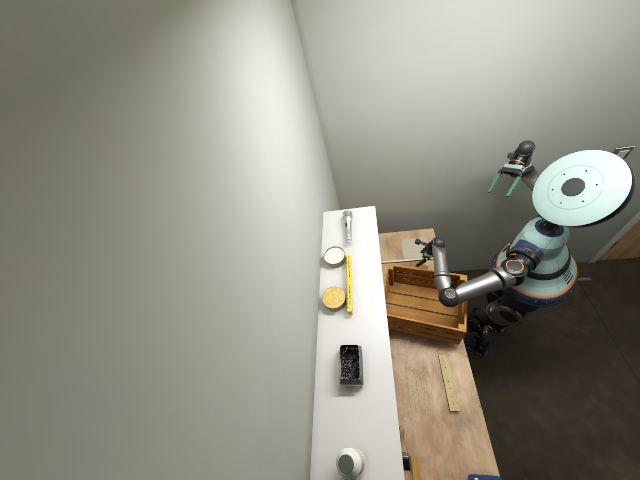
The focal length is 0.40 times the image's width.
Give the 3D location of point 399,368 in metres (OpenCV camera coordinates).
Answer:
(0.407, 0.658, 1.391)

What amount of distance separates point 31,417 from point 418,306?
62.35 inches

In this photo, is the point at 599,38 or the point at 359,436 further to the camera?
the point at 599,38

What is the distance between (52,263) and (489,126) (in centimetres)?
174.6

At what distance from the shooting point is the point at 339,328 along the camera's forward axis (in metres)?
0.922

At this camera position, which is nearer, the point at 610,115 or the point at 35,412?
the point at 35,412

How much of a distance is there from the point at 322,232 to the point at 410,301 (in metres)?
0.748

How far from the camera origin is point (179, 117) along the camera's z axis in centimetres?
34.9

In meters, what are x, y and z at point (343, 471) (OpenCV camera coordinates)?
(0.050, 0.493, 0.578)

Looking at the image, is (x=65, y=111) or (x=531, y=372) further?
(x=531, y=372)

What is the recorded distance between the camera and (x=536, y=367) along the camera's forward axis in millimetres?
1986

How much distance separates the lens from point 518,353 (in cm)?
206.2

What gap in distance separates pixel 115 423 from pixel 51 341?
94 mm

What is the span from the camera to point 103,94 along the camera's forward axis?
0.249 meters

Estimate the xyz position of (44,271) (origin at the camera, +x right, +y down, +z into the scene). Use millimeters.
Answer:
(-195, 22, 192)

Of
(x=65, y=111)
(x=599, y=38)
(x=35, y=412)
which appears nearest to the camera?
(x=35, y=412)

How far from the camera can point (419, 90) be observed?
1297 millimetres

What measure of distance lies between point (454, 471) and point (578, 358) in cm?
156.5

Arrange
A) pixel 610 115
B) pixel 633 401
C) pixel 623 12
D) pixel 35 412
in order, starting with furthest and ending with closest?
pixel 633 401 > pixel 610 115 > pixel 623 12 > pixel 35 412

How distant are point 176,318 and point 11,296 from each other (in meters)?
0.150

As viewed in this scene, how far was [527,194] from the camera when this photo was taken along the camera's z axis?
1.779 m

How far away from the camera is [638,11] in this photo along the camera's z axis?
1.035 metres

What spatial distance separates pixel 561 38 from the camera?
1.112m
